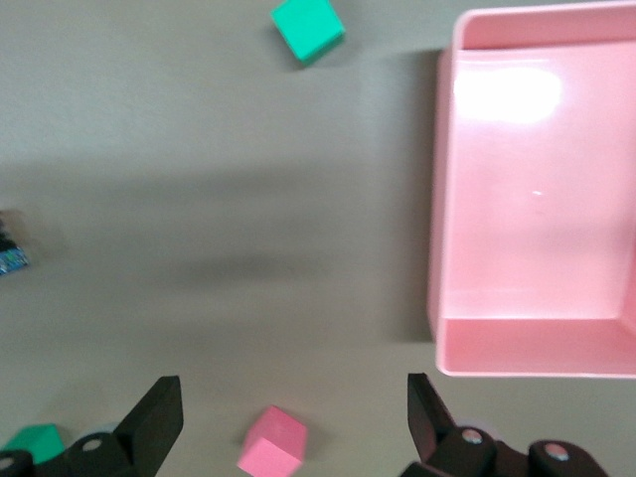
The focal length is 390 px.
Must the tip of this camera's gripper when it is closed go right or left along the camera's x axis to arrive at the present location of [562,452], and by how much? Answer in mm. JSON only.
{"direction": "right", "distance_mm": 70}

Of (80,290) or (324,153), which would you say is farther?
(80,290)

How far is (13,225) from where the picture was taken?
471 mm

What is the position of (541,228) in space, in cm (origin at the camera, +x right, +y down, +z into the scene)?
(24.7, -1.4, 42.8)

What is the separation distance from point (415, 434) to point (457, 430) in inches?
1.29

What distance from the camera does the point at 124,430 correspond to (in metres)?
0.114

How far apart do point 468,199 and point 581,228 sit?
131 millimetres

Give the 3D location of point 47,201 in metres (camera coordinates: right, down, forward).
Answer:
(-0.329, -0.047, 0.460)

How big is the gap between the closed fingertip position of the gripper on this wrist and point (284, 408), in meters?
0.398

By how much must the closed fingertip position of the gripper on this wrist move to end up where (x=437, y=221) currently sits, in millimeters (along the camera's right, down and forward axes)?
(131, -79, 230)

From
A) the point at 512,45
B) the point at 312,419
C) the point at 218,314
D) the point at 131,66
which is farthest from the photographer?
the point at 312,419

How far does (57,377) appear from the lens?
53.2cm

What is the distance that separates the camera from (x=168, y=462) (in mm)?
562

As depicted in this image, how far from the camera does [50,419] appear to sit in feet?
1.820

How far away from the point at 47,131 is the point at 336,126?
331 millimetres

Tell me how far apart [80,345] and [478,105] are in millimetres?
576

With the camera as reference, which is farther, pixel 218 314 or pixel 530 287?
pixel 218 314

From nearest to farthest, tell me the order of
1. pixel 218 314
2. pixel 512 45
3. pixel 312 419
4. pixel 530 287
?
pixel 512 45, pixel 530 287, pixel 218 314, pixel 312 419

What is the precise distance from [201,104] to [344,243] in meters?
0.222

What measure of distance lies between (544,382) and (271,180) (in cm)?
42.2

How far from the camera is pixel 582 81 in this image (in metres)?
0.383

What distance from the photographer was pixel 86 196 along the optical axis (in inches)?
17.92

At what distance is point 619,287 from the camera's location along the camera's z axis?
0.439 m

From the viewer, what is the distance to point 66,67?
415mm

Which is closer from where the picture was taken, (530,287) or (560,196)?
(560,196)

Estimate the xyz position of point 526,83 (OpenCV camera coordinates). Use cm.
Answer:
(21.0, -15.9, 38.8)

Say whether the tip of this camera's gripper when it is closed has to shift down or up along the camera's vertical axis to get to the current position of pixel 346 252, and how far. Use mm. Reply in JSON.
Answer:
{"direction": "up", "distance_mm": 45}
